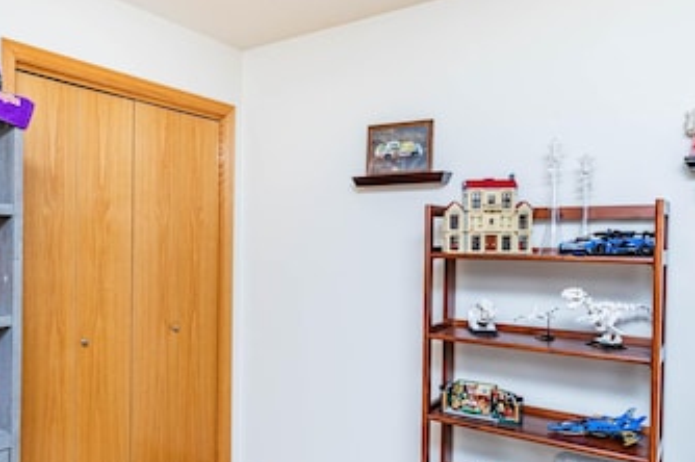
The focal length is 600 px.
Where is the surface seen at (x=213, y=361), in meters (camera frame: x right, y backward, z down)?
(-0.74, -3.13, 0.71)

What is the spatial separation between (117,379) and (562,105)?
219 centimetres

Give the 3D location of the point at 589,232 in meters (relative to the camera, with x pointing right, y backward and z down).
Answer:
(0.87, -2.39, 0.01)

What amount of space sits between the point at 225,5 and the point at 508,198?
1.46 m

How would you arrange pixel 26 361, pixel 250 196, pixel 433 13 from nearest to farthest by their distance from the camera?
pixel 26 361 < pixel 433 13 < pixel 250 196

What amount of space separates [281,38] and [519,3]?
1148 millimetres

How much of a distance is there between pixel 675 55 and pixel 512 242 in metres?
0.82

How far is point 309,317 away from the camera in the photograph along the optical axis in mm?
3013

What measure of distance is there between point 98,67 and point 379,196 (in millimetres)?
1372

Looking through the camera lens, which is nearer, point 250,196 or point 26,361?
point 26,361

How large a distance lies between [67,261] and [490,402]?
1.77m

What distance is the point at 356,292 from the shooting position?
9.46ft

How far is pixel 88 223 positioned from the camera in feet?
7.98

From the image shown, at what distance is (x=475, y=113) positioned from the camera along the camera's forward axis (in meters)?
2.66

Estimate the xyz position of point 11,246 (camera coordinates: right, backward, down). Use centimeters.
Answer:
(-104, -170, 5)

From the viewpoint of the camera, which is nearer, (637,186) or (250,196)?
(637,186)

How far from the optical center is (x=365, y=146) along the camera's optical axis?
290 cm

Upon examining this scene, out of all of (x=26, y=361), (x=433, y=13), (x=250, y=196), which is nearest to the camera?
(x=26, y=361)

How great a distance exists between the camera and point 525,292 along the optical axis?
2.50m

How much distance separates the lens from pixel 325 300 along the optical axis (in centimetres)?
297

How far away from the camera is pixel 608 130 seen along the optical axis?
241cm

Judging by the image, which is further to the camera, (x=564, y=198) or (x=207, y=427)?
(x=207, y=427)

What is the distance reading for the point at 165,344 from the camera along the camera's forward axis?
9.30 ft
